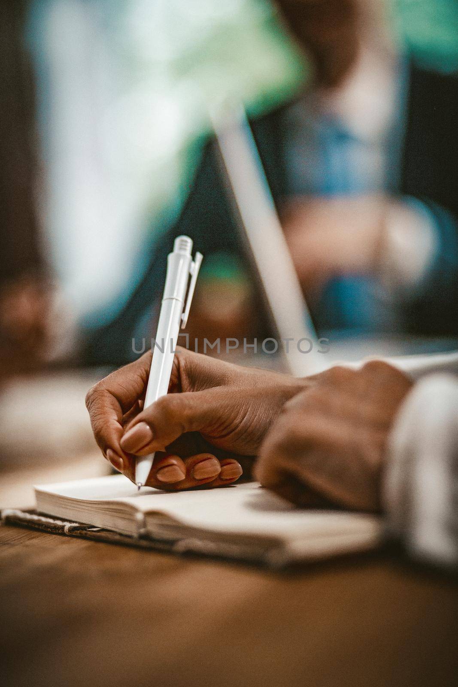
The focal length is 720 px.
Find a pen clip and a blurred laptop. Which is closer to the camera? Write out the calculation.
Pen clip: at (192, 287), depth ≈ 37.7 cm
Blurred laptop: at (265, 244), depth ≈ 61.4 cm
Comparison: 37.7 < 61.4
Answer: pen clip
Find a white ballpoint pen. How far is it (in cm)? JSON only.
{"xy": [170, 329], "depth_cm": 35.1}
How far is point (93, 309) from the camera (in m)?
0.71
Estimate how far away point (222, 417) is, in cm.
33.8
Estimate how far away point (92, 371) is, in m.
0.67
